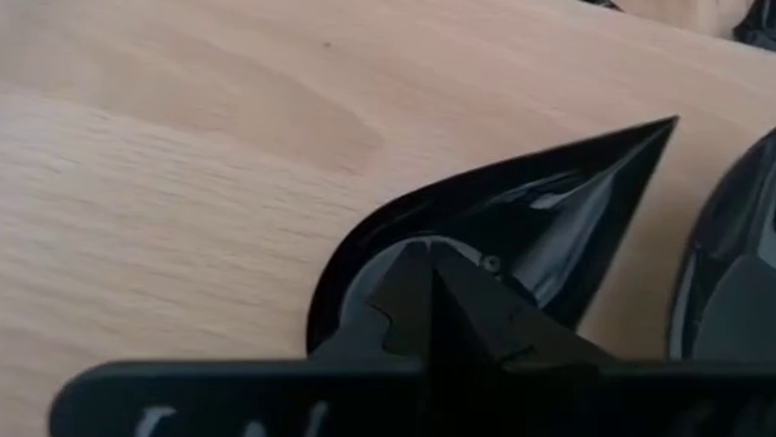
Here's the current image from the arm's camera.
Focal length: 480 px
- So if I just push forward from here, do I pass within 2 cm of the black glossy teardrop plate at <547, 210>?
- no
- Compute the distance along the gripper's forward axis from the finger tips to the black glossy teardrop plate at <547, 210>.
- ~1.2 cm
